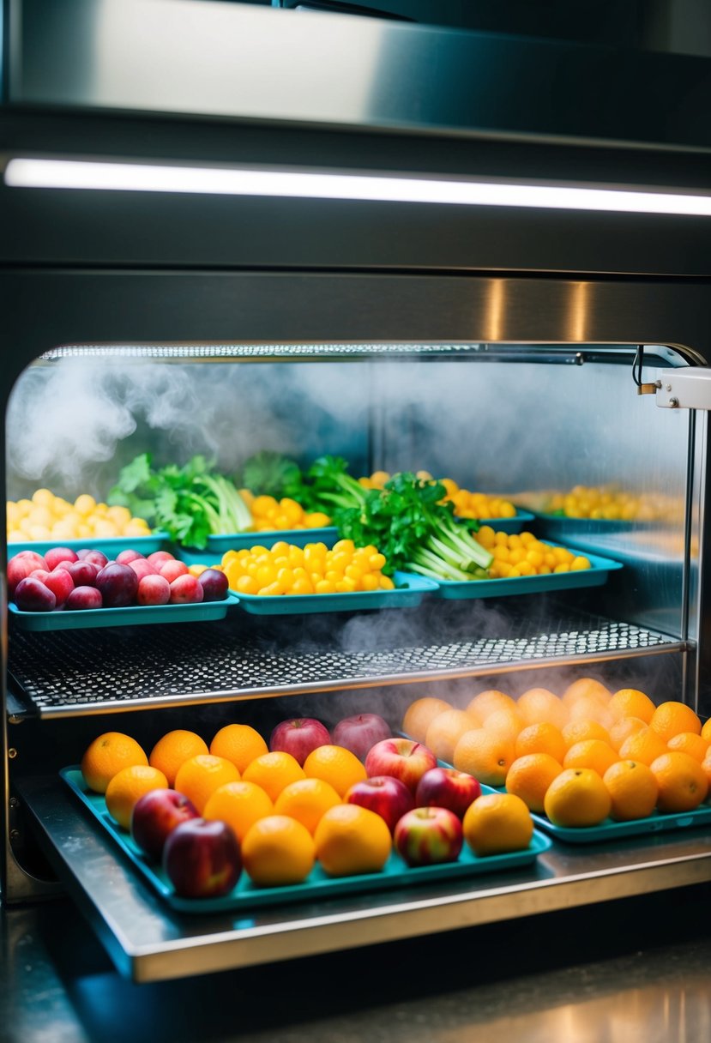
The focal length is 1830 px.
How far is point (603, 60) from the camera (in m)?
1.903
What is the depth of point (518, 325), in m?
2.030
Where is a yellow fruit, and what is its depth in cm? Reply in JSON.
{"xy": [352, 841], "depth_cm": 173.2}
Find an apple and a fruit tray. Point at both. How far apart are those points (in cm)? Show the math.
Apple: at (202, 859), depth ≈ 167.2 cm
Fruit tray: at (314, 878), depth ≈ 175.3 cm
Offset across the image ≈ 10.6 cm
Depth offset = 175.3 - 167.2 = 8.1 cm
Distance = sqrt(offset across the image^2 + depth offset^2) = sqrt(10.6^2 + 8.1^2) = 13.3 cm
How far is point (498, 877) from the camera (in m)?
1.783
